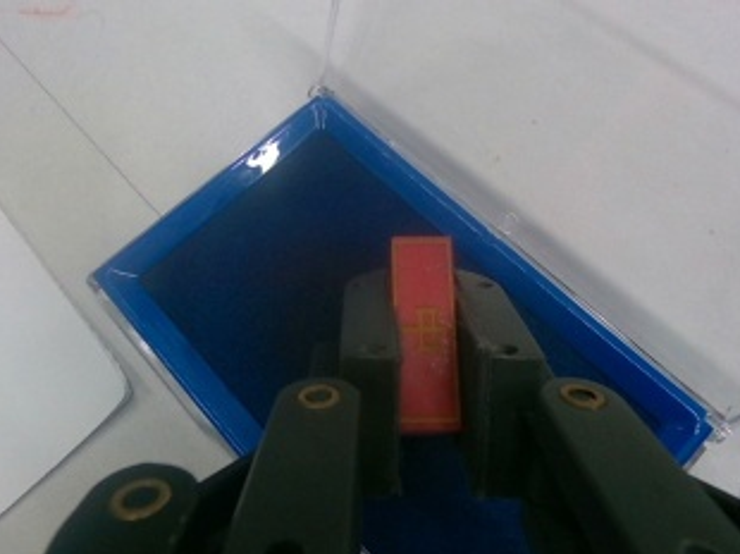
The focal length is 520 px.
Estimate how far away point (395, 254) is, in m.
0.096
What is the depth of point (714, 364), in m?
0.135
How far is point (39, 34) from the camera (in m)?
0.188
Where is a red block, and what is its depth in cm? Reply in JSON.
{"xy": [423, 254], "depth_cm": 9.6}
